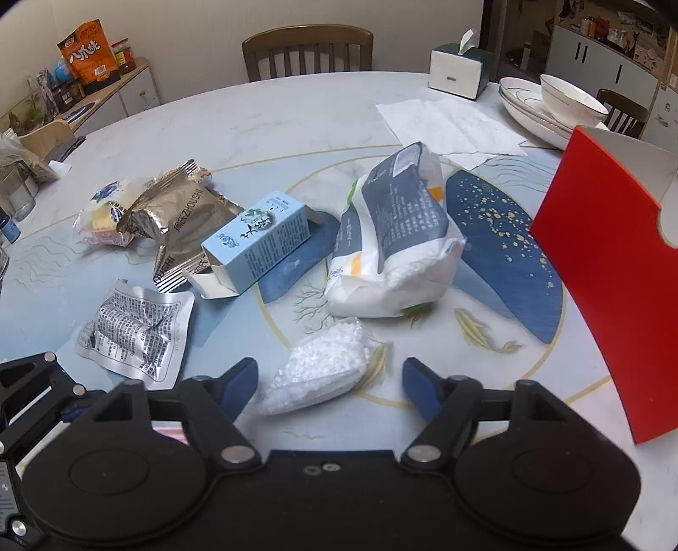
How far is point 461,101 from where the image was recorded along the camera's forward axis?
0.405 m

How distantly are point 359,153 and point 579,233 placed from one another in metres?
0.224

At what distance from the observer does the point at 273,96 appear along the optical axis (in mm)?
421

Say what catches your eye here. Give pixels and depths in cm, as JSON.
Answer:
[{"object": "red container", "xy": [601, 263], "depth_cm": 16.0}]

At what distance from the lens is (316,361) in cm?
14.7

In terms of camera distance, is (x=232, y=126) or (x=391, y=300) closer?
(x=391, y=300)

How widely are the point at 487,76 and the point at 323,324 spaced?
54.2cm

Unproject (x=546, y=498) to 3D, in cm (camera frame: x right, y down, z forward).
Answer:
(3.7, 3.7, 3.7)

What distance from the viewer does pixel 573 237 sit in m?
0.184

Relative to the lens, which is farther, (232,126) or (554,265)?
(232,126)

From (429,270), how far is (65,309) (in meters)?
0.292

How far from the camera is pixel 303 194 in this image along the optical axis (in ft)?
0.877

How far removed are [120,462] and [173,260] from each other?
180 millimetres

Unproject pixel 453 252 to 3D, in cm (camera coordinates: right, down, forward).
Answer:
(6.1, -1.9, 15.1)

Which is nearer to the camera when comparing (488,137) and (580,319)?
(580,319)

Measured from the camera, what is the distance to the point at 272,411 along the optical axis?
146 mm

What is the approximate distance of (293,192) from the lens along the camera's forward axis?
0.885ft

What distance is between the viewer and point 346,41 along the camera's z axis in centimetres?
82.2
